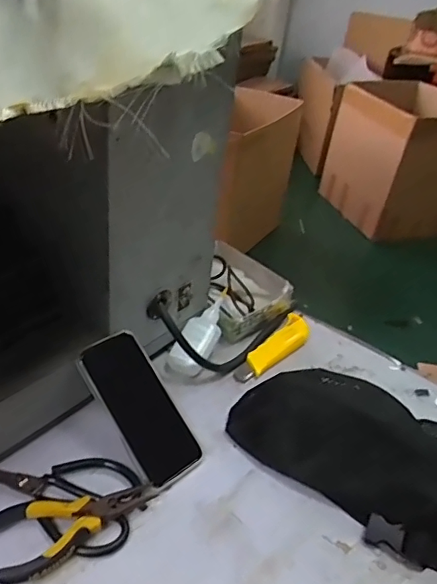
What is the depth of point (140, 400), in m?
0.553
